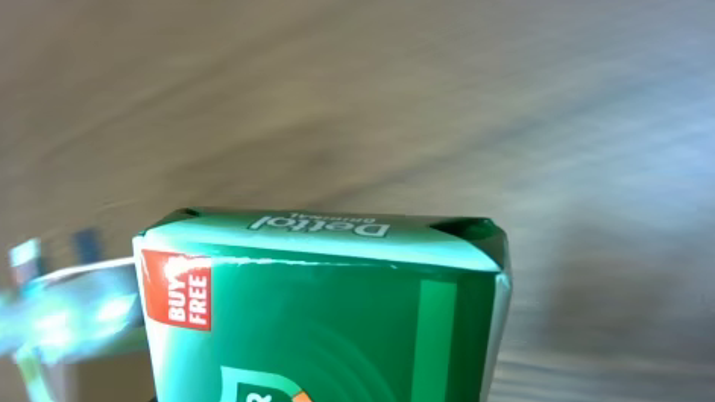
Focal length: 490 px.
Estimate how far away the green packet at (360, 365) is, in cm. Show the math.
Physical size ≈ 5.0 cm
Opposite edges: (152, 365), (494, 365)
Apparent size = 494 - 152 = 342 px
Depth = focal length · physical size / apparent size = 490 · 5.0 / 342 = 7.2 cm
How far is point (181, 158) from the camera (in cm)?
39.0
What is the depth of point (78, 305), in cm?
27.3
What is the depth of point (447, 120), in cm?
25.1
